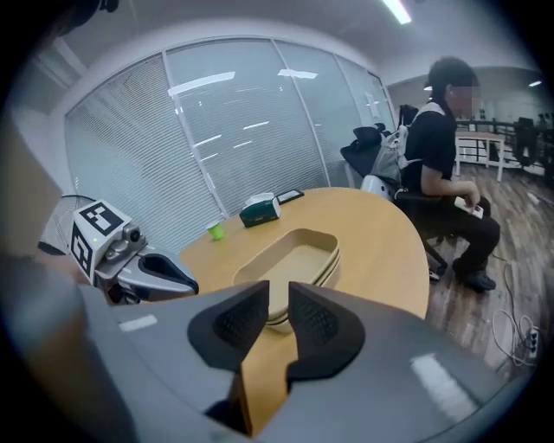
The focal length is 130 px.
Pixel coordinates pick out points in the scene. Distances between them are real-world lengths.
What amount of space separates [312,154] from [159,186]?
1.340m

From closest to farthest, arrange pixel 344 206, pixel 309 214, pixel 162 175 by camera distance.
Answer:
pixel 344 206, pixel 309 214, pixel 162 175

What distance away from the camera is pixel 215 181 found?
0.896 m

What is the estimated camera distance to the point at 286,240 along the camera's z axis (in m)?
0.263

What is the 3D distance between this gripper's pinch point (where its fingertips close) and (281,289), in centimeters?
12.5

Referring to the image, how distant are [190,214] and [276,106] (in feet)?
3.836

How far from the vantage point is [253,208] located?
1.747 ft

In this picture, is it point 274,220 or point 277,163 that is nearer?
point 274,220

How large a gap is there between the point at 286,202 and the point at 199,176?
66.6 cm

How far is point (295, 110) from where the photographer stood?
3.443 feet

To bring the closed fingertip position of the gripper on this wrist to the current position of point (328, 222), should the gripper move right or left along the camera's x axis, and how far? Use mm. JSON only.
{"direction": "right", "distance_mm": 152}

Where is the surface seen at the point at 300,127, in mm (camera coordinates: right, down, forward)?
(210, -888, 1112)

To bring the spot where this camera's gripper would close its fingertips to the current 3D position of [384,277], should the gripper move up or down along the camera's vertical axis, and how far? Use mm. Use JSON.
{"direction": "down", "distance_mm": 39}

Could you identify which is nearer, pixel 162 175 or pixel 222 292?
pixel 222 292

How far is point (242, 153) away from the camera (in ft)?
3.096

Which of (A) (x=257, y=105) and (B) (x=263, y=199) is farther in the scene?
(A) (x=257, y=105)

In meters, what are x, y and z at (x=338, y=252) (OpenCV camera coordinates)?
(0.086, 0.049, 0.178)

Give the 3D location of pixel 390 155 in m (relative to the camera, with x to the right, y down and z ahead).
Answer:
(0.603, -0.343, 0.536)

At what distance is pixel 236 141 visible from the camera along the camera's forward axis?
904 millimetres

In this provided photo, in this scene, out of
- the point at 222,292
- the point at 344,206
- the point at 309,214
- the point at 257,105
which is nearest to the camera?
the point at 222,292

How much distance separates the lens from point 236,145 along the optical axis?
2.991 feet

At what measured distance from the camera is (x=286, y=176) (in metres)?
1.147

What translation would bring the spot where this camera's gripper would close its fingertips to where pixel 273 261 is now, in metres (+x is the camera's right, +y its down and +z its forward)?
(-0.005, 0.032, 0.145)

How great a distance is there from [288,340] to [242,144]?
44.57 inches

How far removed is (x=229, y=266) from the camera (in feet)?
1.152

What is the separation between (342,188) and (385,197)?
0.353 m

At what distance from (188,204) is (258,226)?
0.645m
